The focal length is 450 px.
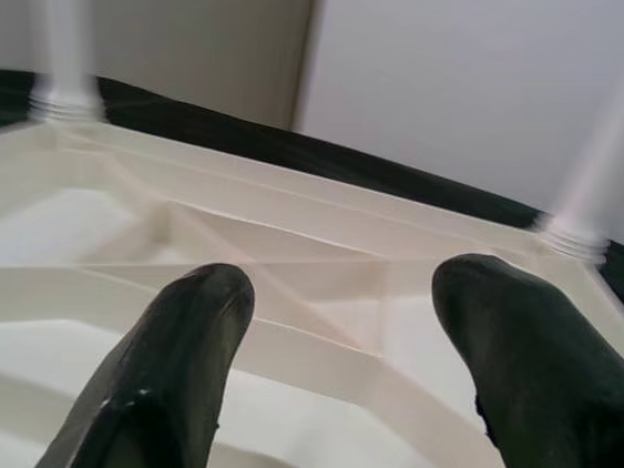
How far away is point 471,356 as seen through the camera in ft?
0.277

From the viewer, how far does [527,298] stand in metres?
0.074

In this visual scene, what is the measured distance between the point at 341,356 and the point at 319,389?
1.7 cm

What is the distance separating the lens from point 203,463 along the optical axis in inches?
2.86

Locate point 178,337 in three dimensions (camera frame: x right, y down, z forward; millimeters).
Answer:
(-20, 16, 67)

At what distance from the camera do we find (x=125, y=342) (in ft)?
0.222

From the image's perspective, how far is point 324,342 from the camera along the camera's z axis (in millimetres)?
196

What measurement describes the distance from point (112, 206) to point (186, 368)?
284 millimetres

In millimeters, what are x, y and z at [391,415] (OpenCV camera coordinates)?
(33, 76, 186)

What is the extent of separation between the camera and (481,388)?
0.268 feet

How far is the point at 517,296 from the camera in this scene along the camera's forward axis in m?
0.076

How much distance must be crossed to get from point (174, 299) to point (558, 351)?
60 millimetres

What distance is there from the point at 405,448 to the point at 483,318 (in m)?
0.118

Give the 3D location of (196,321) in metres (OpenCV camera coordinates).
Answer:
(-0.019, 0.014, 0.072)

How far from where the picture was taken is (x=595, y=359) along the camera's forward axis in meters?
0.063

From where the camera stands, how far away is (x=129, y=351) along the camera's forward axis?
64 mm
